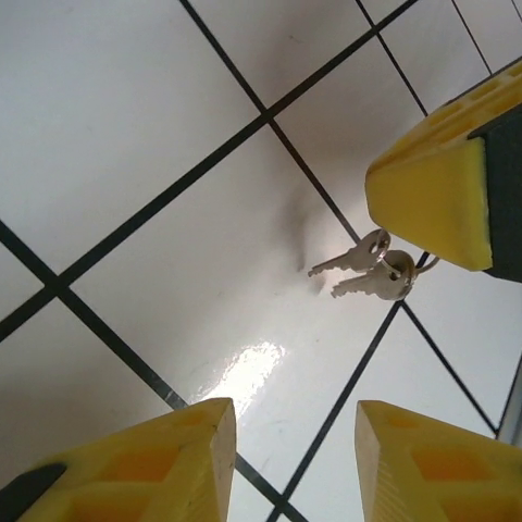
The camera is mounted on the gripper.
TCP line-up move for the key at 370,250 (inches; positive means right and up) = 1.0, 0.5
the key at 370,250 along-axis offset from the fingertips (inches) = 2.3
